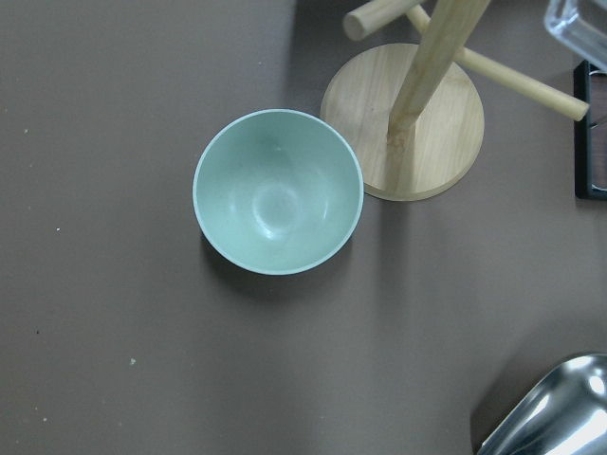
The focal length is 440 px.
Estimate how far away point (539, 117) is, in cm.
40.6
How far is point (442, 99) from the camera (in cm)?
39.8
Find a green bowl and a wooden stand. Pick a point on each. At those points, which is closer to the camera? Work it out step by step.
Green bowl: at (277, 191), depth ≈ 39.1 cm
Wooden stand: at (405, 106), depth ≈ 34.7 cm
Comparison: 34.7 < 39.1
Answer: wooden stand
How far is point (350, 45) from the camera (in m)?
0.420
